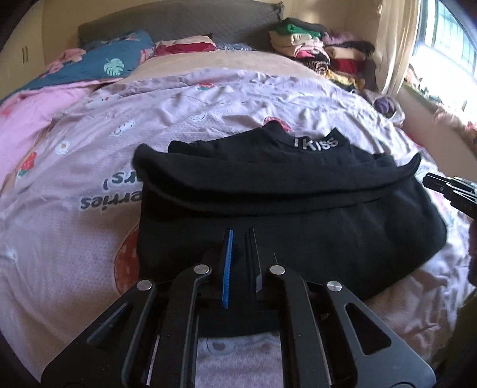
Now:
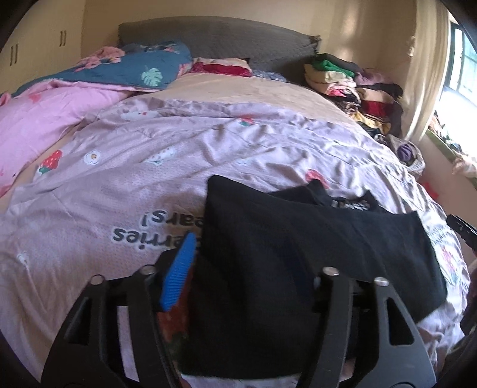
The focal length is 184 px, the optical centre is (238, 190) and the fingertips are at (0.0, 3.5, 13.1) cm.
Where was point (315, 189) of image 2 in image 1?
[273, 128]
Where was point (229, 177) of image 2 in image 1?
[184, 133]
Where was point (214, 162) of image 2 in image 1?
[170, 124]
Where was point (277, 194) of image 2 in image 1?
[230, 138]
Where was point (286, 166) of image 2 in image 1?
[244, 115]
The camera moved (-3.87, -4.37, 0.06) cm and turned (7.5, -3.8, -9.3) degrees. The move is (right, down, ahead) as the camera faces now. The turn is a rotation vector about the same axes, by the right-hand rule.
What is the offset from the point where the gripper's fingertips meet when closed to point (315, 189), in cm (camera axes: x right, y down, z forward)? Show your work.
Match in image 1: (273, 128)
Lens distortion: too large to triangulate
Depth ≈ 26.3 cm
Right of the camera ≈ 11.8 cm
Down from the camera ≈ -0.2 cm
From the fingertips = (right, down, depth) − fingertips = (11.8, -0.2, 26.3) − (0.0, 3.5, 13.1) = (11.8, -3.7, 13.2) cm
If I closed now, would that point be between the fingertips? no
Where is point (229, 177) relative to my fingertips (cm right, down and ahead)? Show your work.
Match in image 1: (184, 133)
Lens distortion: too large to triangulate
Depth ≈ 28.0 cm
Right of the camera = (x − centre x) × depth / focal length = (229 − 238) × 28.0 / 184 = -1.4 cm
Down from the camera = (y − centre y) × depth / focal length = (177 − 190) × 28.0 / 184 = -2.0 cm
From the fingertips = (right, down, depth) − fingertips = (-1.4, -2.0, 28.0) − (0.0, 3.5, 13.1) = (-1.4, -5.5, 14.9) cm
If I closed now, would that point be between the fingertips? no
